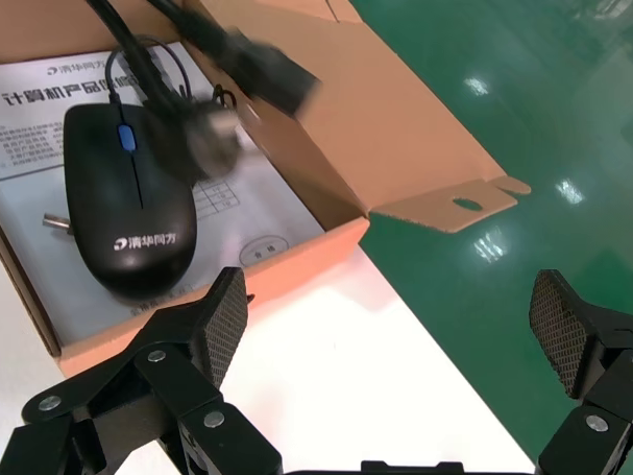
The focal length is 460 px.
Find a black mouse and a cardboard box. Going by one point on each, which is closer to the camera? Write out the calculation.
Black mouse: pixel (129, 195), depth ~ 21.4 cm
Cardboard box: pixel (375, 153), depth ~ 32.2 cm
Comparison: 21.4 < 32.2
Closer: black mouse
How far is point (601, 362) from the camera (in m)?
0.110
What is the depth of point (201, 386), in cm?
8.9
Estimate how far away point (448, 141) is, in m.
0.416
